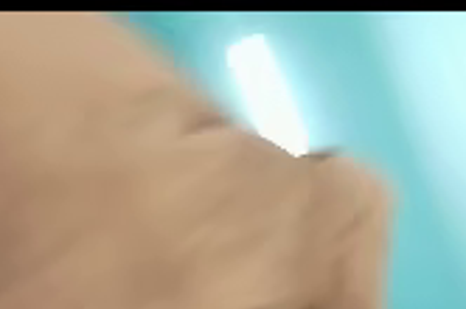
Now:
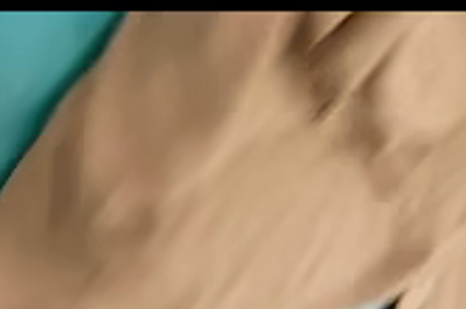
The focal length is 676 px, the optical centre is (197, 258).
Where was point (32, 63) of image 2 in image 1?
out of view
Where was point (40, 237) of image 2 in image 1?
out of view
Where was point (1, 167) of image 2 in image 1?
out of view
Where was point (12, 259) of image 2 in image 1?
out of view
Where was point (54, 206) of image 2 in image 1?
out of view
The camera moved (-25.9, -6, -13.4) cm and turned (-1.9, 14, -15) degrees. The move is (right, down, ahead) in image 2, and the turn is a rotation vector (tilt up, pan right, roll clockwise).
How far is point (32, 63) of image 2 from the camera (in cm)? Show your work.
Match in image 1: out of view, so can't triangulate
Depth by eye ≈ 28.0 cm
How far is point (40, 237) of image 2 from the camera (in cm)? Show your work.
Match in image 1: out of view, so can't triangulate
Depth by eye ≈ 29.3 cm
